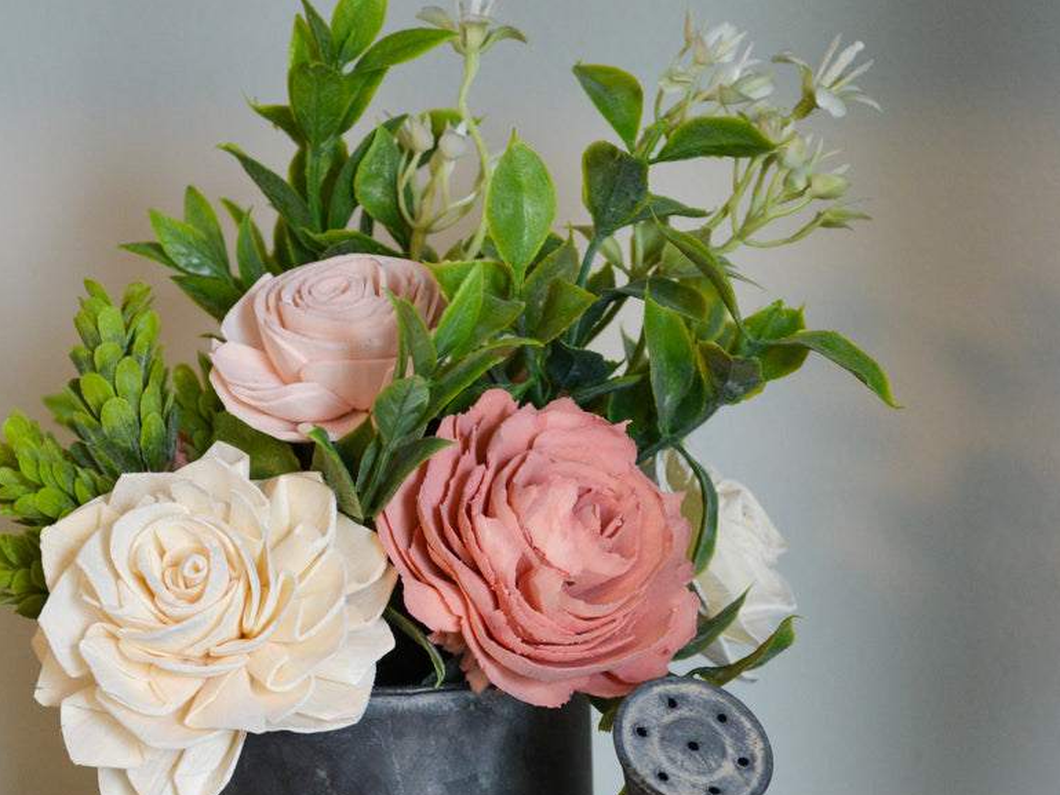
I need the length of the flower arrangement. 225 mm
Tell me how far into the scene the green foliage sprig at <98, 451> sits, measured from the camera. 492 mm
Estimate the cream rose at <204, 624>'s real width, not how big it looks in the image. 76 mm
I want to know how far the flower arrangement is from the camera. 476 mm
